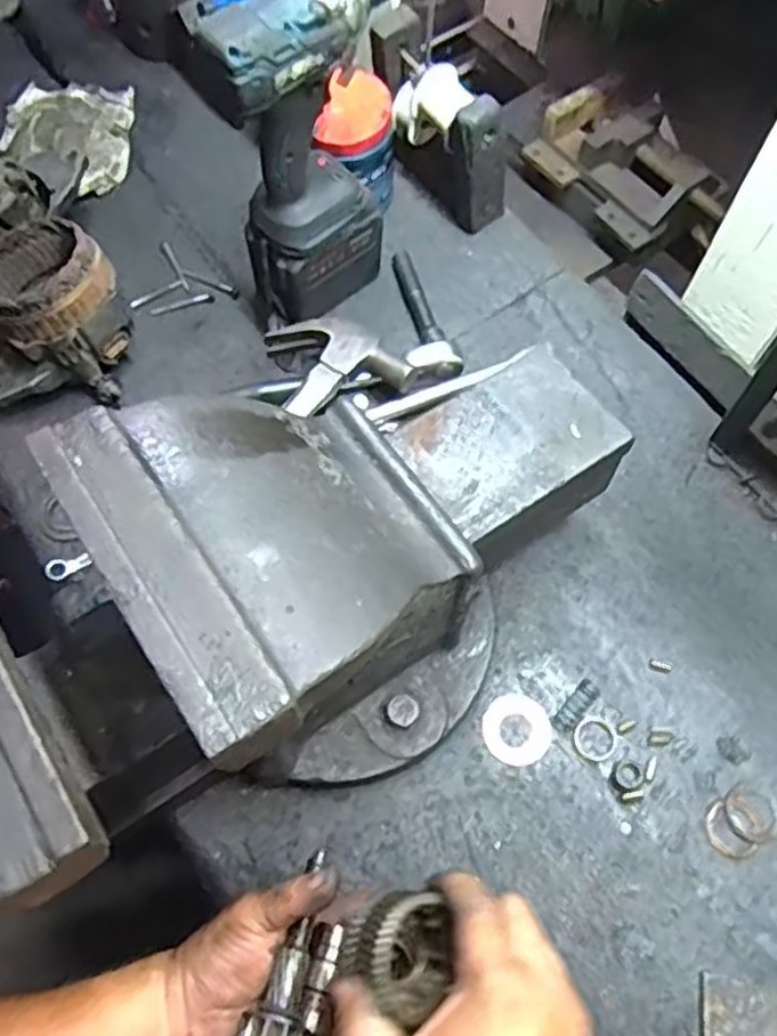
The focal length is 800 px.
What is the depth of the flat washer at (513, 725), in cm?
62.2
